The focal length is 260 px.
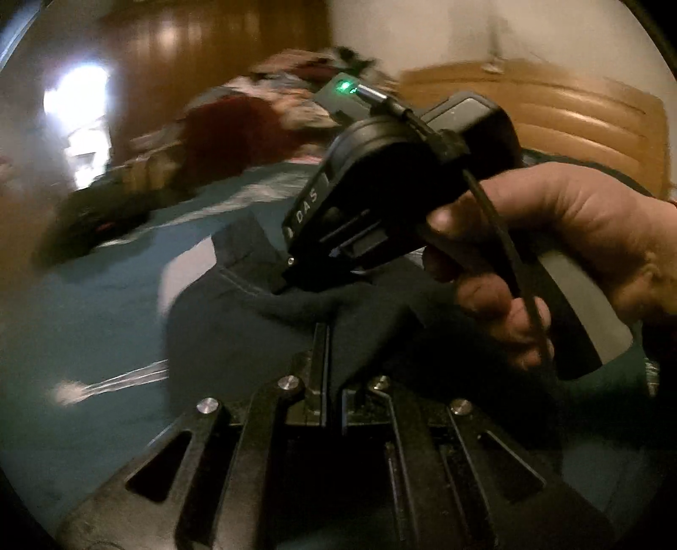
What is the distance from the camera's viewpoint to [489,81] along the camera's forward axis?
0.73 metres

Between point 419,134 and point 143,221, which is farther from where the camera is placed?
point 143,221

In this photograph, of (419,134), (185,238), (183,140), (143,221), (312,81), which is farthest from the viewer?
(312,81)

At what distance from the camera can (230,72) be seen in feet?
4.34

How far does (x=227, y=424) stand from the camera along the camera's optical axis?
0.233 ft

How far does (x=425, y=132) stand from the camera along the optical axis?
0.253ft

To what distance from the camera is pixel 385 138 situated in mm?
76

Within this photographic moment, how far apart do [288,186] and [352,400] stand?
74.7 cm

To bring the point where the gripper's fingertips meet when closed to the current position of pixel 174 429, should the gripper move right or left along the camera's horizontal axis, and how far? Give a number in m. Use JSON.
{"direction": "left", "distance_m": 0.051}

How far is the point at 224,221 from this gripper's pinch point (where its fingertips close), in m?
0.56

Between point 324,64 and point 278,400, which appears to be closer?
point 278,400

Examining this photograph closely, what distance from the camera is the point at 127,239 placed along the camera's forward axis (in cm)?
58.2

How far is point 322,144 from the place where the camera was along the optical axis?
134.1cm

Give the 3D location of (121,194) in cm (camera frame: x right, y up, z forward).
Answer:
(-71.5, 25.1, 62.8)

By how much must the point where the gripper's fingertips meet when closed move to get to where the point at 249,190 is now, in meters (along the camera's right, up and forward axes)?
(-0.282, 0.297, 0.676)

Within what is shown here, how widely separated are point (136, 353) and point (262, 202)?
0.52m

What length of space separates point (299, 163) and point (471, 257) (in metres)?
1.08

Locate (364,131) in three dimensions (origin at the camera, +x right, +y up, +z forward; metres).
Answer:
(0.010, 0.048, 0.082)

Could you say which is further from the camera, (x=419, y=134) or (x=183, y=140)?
(x=183, y=140)

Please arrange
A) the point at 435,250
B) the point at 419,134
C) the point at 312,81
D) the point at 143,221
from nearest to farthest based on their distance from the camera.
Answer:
1. the point at 419,134
2. the point at 435,250
3. the point at 143,221
4. the point at 312,81

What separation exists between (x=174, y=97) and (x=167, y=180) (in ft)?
3.51

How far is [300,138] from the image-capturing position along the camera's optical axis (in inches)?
52.88

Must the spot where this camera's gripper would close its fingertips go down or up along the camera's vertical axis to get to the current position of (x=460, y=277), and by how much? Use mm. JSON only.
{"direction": "up", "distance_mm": 31}

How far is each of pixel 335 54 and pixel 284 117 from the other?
27.34 inches

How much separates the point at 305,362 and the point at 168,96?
197.0 cm

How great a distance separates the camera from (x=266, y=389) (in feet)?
0.27

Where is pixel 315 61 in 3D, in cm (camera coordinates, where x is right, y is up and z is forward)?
(-12.4, 135.6, 130.5)
